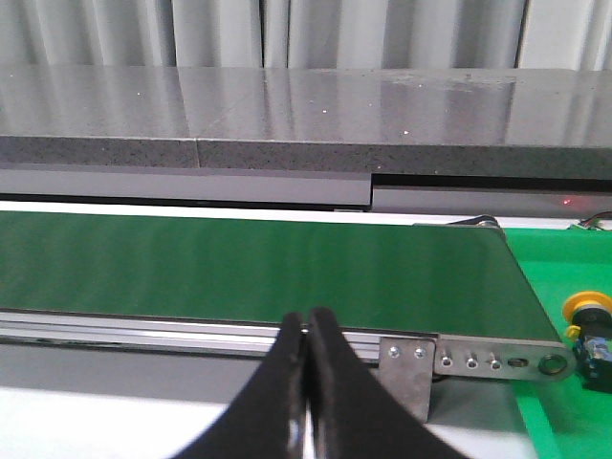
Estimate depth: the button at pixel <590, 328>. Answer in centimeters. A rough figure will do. Around 35cm.
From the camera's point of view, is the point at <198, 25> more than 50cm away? yes
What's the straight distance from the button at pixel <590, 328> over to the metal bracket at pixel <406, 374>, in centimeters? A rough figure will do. Estimated: 15cm.
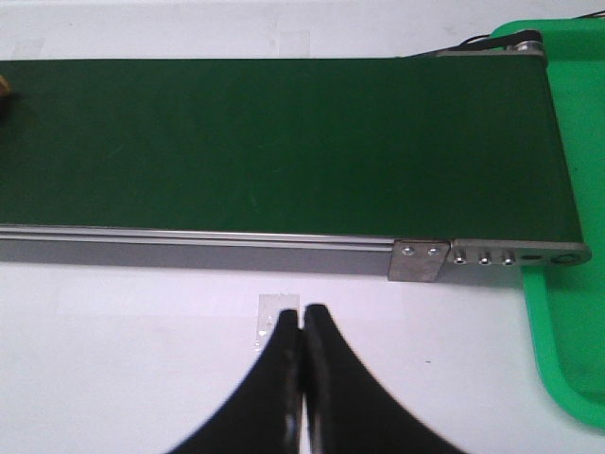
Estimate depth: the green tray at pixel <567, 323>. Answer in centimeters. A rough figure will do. Around 32cm.
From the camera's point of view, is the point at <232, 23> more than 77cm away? no
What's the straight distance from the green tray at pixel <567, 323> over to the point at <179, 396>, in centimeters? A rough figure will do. Estimated: 27cm.
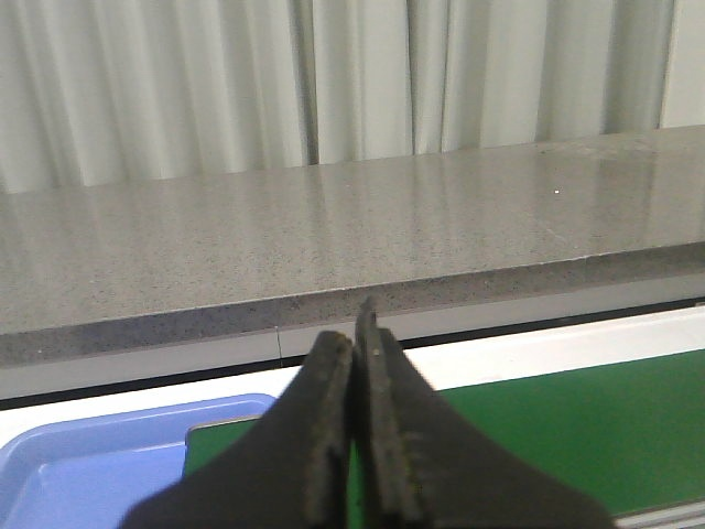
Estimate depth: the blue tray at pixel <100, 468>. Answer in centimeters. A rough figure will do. Around 51cm.
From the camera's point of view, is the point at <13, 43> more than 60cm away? yes
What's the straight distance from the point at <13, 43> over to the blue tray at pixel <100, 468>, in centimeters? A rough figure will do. Estimated: 87cm.
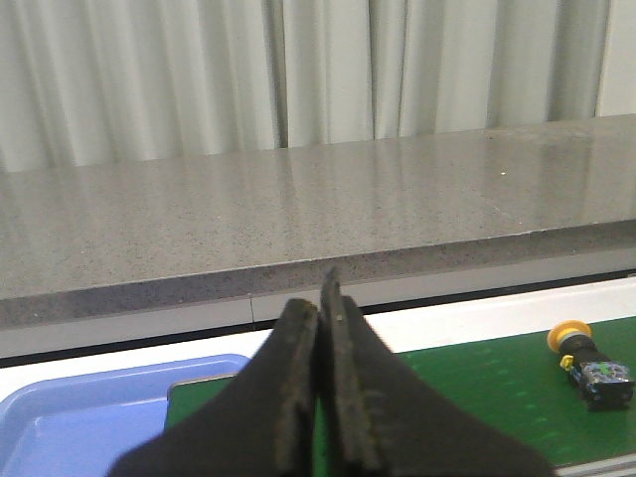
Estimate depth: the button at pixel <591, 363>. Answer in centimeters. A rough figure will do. Around 40cm.
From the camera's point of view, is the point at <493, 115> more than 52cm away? yes
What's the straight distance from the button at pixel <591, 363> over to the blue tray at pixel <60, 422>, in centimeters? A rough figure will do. Estimated: 51cm.
